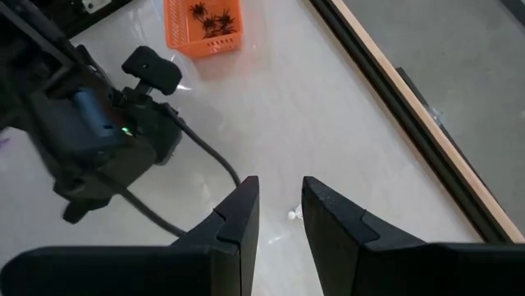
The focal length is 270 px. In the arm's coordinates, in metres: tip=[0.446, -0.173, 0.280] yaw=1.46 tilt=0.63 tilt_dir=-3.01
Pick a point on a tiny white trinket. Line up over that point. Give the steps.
Tiny white trinket: at (292, 215)
Going straight down, the gripper lands at: (302, 210)
Error right in the image ≈ -0.013 m
Error up in the image ≈ -0.008 m
Image right, in the arm's axes = (cos(yaw), sin(yaw)) = (cos(1.46), sin(1.46)) = (0.111, 0.994)
Image up, in the arm's axes = (-sin(yaw), cos(yaw)) = (-0.994, 0.111)
Move = error right × image right + error up × image up = -0.013 × (0.111, 0.994) + (-0.008) × (-0.994, 0.111) = (0.007, -0.014) m
Goal = tip + move = (0.446, -0.173) + (0.007, -0.014) = (0.453, -0.187) m
Length of the move = √(0.007² + (-0.014)²) = 0.016 m
Lined up before the move (within 0.02 m)? 0.016 < 0.02, so yes
